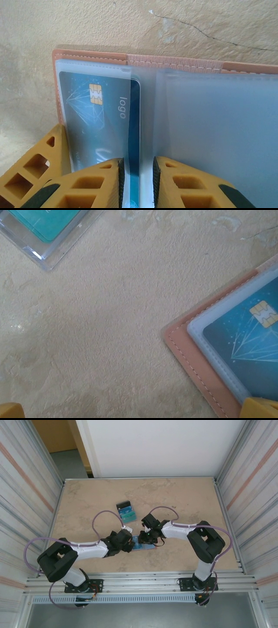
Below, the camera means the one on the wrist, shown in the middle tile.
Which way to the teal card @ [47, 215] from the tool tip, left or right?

left

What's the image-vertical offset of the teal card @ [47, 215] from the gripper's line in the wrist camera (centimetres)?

up by 7.7

